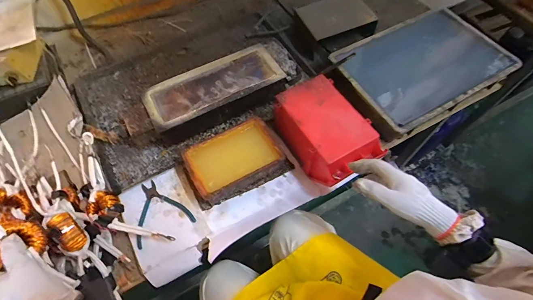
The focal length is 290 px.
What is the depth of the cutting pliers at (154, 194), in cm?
65.0
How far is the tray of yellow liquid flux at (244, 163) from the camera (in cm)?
67.3
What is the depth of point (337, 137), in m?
0.620
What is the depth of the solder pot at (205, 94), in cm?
75.4
